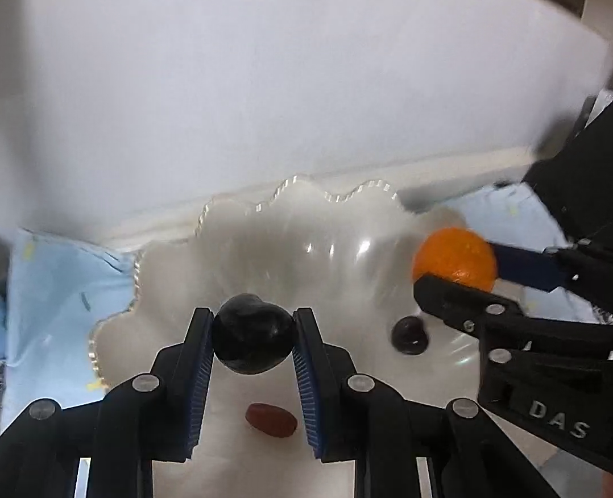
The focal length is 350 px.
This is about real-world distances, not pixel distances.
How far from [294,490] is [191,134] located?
0.232 meters

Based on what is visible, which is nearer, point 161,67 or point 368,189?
point 161,67

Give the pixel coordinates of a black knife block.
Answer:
[608, 166]

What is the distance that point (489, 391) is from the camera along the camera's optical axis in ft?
0.292

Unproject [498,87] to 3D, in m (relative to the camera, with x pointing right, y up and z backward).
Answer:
(0.203, 0.157, -0.291)

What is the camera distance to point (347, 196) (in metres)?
0.270

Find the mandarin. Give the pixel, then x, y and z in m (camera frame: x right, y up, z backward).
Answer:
(456, 263), at (0.070, -0.007, -0.153)

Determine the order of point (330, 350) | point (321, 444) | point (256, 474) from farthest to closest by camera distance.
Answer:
point (256, 474) > point (330, 350) > point (321, 444)

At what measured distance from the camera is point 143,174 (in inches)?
8.41

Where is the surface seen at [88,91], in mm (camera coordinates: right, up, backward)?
(-121, 89, -154)

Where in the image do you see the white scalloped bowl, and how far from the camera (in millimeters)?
[313,229], 266 millimeters

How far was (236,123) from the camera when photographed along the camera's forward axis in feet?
0.709

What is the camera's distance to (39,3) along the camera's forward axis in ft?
0.338

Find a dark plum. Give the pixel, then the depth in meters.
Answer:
(253, 342), 0.109 meters

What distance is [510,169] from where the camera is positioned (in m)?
0.381

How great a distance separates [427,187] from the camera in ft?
1.094

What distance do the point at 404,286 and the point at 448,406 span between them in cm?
19.6

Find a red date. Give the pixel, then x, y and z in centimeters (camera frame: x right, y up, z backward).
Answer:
[269, 419], at (-1.9, -10.2, -19.1)

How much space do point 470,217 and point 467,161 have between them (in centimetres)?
6.1

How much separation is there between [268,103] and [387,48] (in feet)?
0.319

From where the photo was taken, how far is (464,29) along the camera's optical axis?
0.737ft

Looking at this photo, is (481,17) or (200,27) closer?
(200,27)

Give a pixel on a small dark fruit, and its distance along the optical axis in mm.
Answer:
[409,333], 234 mm
